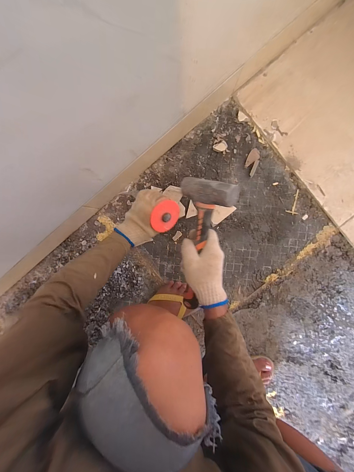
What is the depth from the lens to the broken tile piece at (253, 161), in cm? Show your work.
Opposite edges: (259, 151), (249, 176)
Physical size across the view ~ 7.7 cm
Apparent size = sqrt((259 - 249)**2 + (176 - 151)**2) = 27 px
Focal length ~ 190 px
Depth = focal length * physical size / apparent size = 190 * 7.7 / 27 = 54.2 cm
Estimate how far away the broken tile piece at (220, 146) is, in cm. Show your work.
Opposite edges: (212, 146), (227, 146)
Physical size across the view ~ 4.4 cm
Apparent size = 227 - 212 = 15 px
Depth = focal length * physical size / apparent size = 190 * 4.4 / 15 = 55.7 cm
